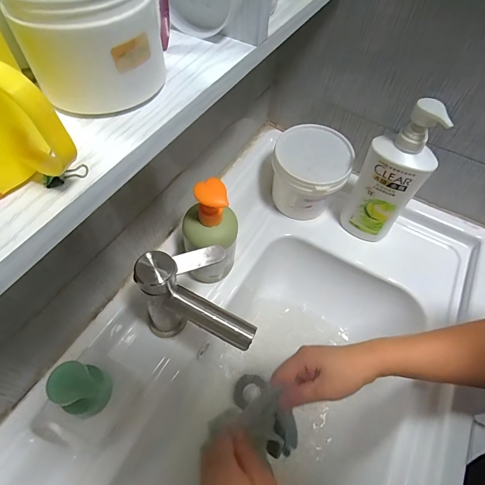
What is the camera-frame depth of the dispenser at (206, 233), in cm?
43.4
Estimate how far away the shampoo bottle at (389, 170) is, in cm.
48.9
